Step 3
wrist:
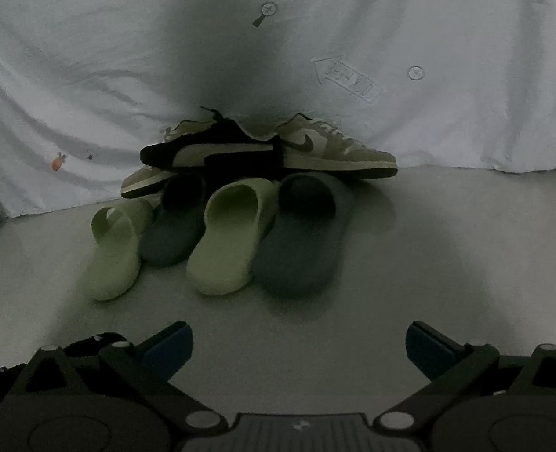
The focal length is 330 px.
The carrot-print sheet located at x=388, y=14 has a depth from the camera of 45.6 cm.
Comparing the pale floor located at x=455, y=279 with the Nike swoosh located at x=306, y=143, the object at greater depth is the Nike swoosh.
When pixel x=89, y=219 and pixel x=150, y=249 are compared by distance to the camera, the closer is pixel x=150, y=249.
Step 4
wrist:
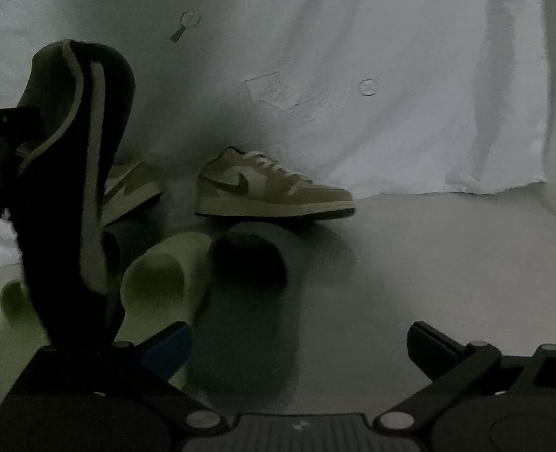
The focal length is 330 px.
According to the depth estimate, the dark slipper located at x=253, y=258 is 35.0 cm from the camera.
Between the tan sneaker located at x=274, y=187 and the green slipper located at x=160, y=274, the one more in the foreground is the green slipper.
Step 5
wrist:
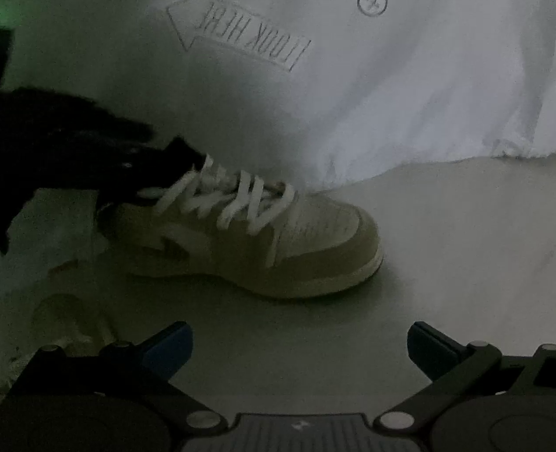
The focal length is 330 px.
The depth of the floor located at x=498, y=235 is 25.2 cm.
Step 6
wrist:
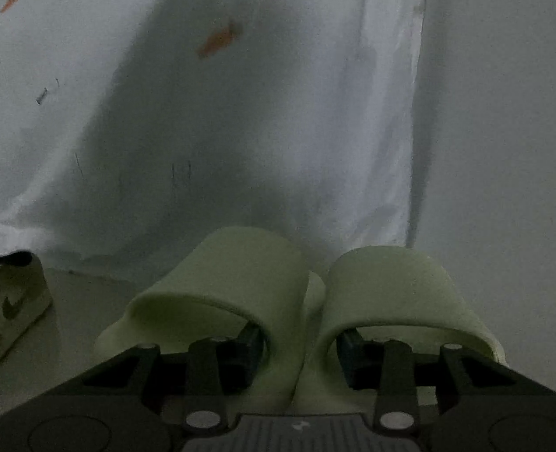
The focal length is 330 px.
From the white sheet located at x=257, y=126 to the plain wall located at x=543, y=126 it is 31.3 cm.
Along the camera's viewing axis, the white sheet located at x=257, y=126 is 39.0 cm out.
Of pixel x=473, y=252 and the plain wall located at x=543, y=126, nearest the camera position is the plain wall located at x=543, y=126.
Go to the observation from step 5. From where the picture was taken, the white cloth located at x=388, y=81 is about 29.4 cm away.
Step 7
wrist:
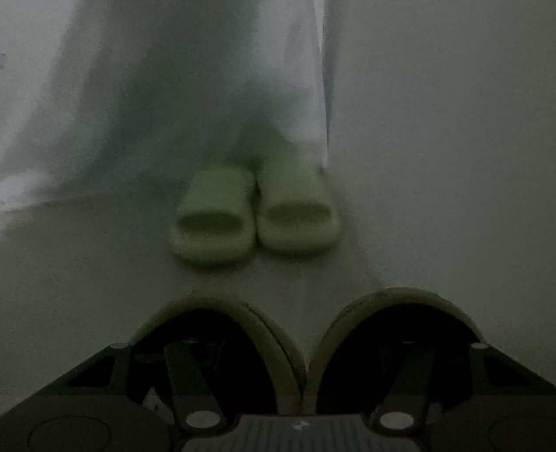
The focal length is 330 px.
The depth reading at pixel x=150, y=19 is 38.3 cm.
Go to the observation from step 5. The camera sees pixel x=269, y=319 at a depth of 24.1 cm.
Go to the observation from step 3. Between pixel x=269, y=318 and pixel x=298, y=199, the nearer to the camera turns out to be pixel x=269, y=318.
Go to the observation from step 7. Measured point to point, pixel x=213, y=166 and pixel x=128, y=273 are 22.2 cm apart.
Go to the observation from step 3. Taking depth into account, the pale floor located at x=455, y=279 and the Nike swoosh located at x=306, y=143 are 33.4 cm apart.
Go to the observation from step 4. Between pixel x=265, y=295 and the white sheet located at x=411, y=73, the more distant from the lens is the white sheet located at x=411, y=73.
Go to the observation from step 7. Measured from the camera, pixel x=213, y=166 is 49.3 cm away.
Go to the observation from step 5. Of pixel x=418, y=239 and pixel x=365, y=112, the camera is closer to pixel x=418, y=239.
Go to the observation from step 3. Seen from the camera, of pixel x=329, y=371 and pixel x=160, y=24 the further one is pixel x=160, y=24.
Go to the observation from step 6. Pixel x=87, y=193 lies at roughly 44.2 cm from the camera.
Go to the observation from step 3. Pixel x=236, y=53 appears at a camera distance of 54.0 cm.
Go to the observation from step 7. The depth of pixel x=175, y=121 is 46.9 cm.
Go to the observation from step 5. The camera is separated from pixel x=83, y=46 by 22.2 cm.
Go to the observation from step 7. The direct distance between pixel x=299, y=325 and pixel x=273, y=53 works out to 33.3 cm.
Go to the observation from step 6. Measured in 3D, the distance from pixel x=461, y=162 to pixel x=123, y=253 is 47.2 cm.
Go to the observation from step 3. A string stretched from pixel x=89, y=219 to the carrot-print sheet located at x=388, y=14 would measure 75.3 cm.
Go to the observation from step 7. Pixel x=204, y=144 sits 48.0 cm from the camera.
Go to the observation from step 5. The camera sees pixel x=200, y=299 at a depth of 26.5 cm.
